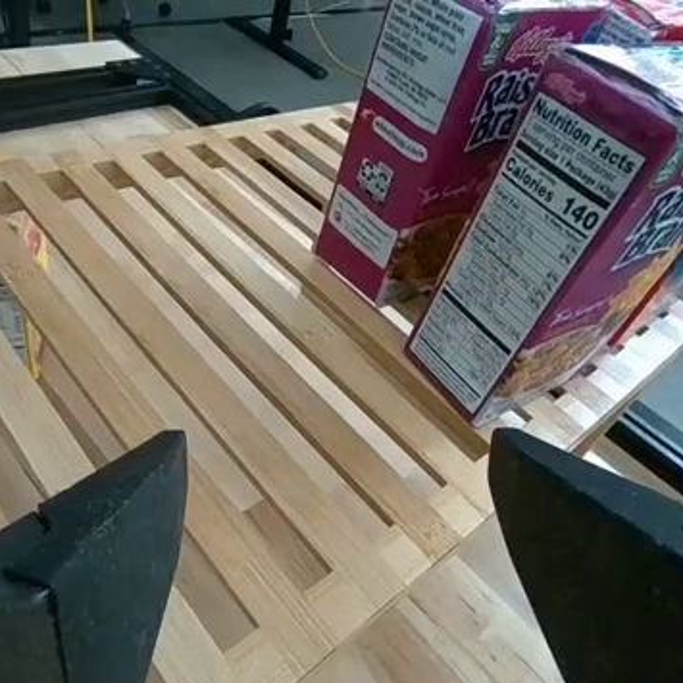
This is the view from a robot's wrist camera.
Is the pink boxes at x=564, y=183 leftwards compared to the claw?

No

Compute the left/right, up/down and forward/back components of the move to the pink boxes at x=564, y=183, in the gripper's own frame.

Right 0.067 metres; up 0.038 metres; forward 0.082 metres

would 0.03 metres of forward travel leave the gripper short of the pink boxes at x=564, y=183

Yes

